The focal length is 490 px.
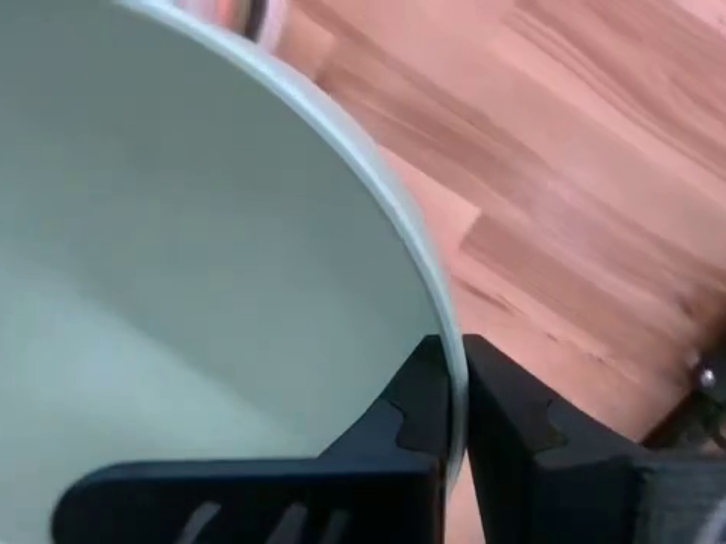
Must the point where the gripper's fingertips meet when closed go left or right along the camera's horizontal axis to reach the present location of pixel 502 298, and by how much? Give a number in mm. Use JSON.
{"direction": "right", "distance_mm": 83}

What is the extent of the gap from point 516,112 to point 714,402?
0.241m

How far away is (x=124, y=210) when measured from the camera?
0.131 metres

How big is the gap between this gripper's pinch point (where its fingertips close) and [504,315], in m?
0.266

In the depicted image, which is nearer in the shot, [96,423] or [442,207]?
[96,423]

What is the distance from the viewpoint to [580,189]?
0.317 m

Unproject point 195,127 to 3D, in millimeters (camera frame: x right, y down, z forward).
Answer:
(-35, -31, 108)

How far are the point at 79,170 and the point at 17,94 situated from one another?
0.063ft

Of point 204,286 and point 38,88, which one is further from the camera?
point 204,286

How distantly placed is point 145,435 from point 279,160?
99 mm

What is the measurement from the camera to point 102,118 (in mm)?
115

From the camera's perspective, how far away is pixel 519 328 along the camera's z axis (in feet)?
1.181

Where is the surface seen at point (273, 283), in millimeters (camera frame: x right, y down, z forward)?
(-22, 3, 128)

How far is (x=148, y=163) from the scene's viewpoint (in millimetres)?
120

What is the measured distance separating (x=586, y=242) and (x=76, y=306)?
0.298m

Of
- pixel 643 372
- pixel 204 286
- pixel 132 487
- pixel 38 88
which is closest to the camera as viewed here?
pixel 132 487

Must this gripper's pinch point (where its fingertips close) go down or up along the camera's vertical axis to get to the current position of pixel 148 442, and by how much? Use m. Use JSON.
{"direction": "down", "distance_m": 0.032}

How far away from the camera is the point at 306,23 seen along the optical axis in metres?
0.334

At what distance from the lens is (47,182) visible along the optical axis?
0.129 m

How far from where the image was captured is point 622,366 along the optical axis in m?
0.347

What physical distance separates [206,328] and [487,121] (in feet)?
0.812

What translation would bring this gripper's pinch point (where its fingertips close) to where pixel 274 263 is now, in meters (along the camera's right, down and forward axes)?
(-0.043, -0.021, 0.017)

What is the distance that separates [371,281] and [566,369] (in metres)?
0.300

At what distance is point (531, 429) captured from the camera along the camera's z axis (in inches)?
2.48

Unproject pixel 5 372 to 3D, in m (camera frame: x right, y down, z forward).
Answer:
(-0.101, 0.029, 0.149)

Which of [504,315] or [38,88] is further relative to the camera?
[504,315]

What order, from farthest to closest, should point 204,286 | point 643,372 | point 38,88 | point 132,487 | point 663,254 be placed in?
point 643,372 > point 663,254 > point 204,286 > point 38,88 > point 132,487
